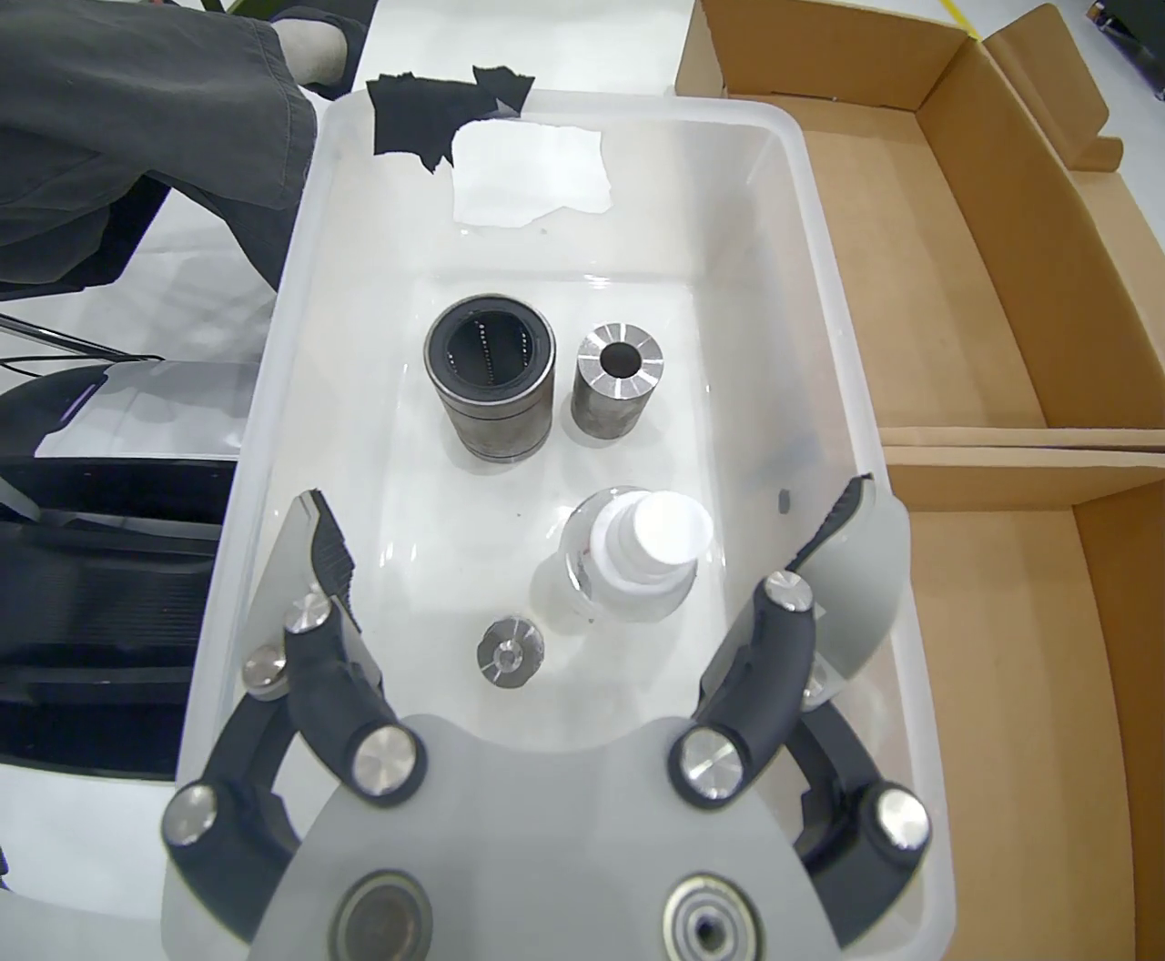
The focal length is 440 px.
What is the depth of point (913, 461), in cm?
16.3
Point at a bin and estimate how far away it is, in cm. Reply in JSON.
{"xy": [819, 263], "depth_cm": 15.4}
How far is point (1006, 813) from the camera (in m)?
0.183
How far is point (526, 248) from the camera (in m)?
0.244
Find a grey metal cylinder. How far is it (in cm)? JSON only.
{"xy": [619, 378], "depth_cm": 20.3}
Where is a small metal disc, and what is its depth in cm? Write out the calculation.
Position in the image: (508, 655)
Opposite edges: (485, 677), (535, 627)
Apparent size = √((535 − 485)² + (677 − 627)²) = 71 px
Real size ≈ 2.4 cm
Distance from the camera = focal length × real size / apparent size = 440 × 2.4 / 71 = 14.9 cm
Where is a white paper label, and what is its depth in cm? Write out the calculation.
Position in the image: (527, 174)
Opposite edges: (452, 173), (606, 173)
Apparent size = 606 − 452 = 154 px
Real size ≈ 7.2 cm
Distance from the camera = focal length × real size / apparent size = 440 × 7.2 / 154 = 20.6 cm
